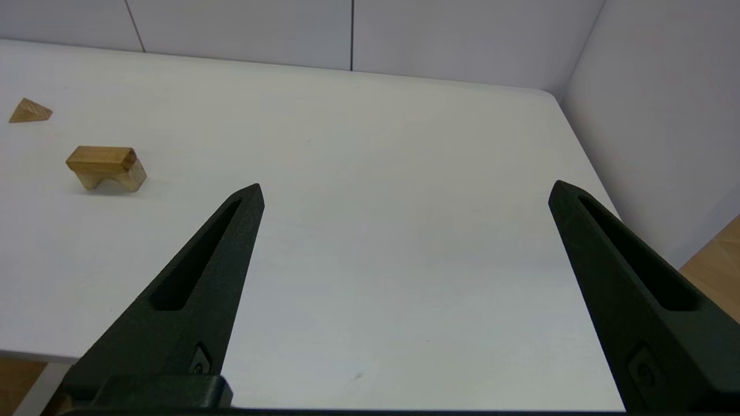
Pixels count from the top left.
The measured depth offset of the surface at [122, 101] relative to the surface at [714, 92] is 17.9 cm.
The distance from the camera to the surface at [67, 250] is 34.0 cm.
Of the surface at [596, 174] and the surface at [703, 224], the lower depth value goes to the surface at [703, 224].
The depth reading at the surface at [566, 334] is 31.2 cm.
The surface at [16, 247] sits 34.0 cm from the camera.
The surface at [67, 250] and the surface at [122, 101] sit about 27.4 cm from each other.
